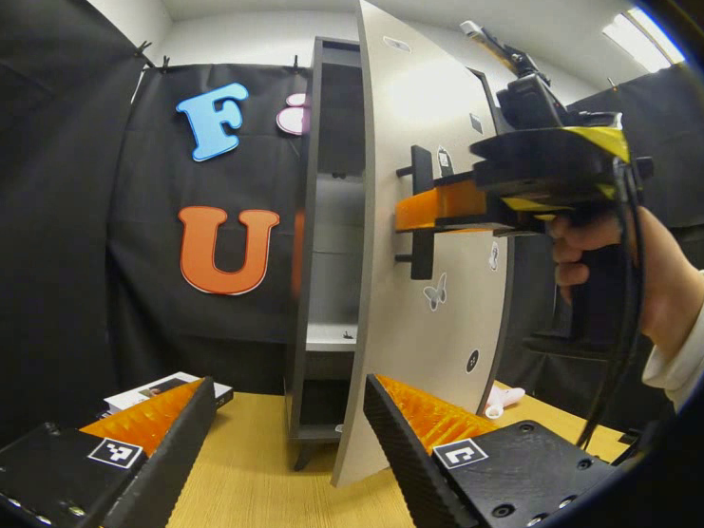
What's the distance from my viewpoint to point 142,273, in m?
The depth is 0.751 meters.
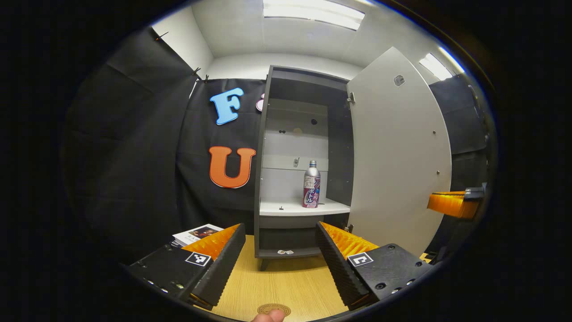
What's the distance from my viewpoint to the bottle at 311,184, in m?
The depth is 0.492 meters.
